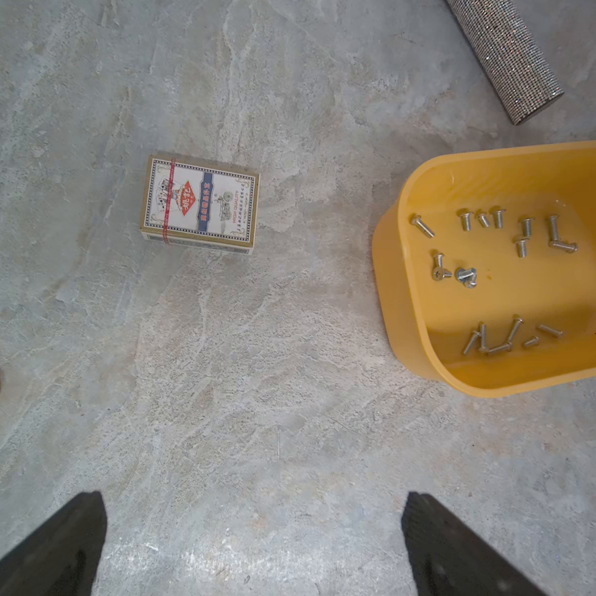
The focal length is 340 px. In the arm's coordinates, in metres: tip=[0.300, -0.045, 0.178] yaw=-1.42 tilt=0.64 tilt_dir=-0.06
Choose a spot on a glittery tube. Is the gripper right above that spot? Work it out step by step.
Glittery tube: at (524, 82)
Spot straight below the gripper: (223, 420)
Gap right in the picture: about 0.264 m
Gap up in the picture: about 0.275 m
Picture right, in the arm's axes = (cos(yaw), sin(yaw)) = (cos(-1.42), sin(-1.42)) = (0.150, -0.989)
Picture up, in the arm's axes = (-sin(yaw), cos(yaw)) = (0.989, 0.150)
Move = gap right * picture right + gap up * picture up = 0.264 * (0.150, -0.989) + 0.275 * (0.989, 0.150) = (0.312, -0.220) m
Goal = tip + move = (0.300, -0.045) + (0.312, -0.220) = (0.612, -0.265) m
Distance to move = sqrt(0.312^2 + (-0.220)^2) = 0.382 m
Lined up (within 0.02 m)? 0.382 >= 0.02, so no
